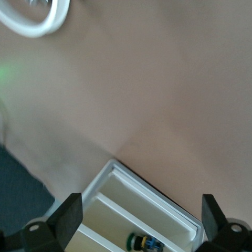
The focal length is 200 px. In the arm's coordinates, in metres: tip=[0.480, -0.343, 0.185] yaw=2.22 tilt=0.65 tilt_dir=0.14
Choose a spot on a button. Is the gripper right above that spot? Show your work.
Button: pixel (142, 242)
Spot straight below the gripper: (190, 98)
Error right in the picture: about -0.056 m
Error up in the picture: about -0.315 m
Picture right, in the arm's axes = (cos(yaw), sin(yaw)) = (cos(2.22), sin(2.22)) = (-0.605, 0.797)
Picture up, in the arm's axes = (-sin(yaw), cos(yaw)) = (-0.797, -0.605)
Move = error right * picture right + error up * picture up = -0.056 * (-0.605, 0.797) + (-0.315) * (-0.797, -0.605) = (0.285, 0.146) m
New position = tip + move = (0.480, -0.343) + (0.285, 0.146) = (0.765, -0.197) m
Distance to move = sqrt(0.285^2 + 0.146^2) = 0.320 m
Lined up (within 0.02 m)? 0.320 >= 0.02, so no
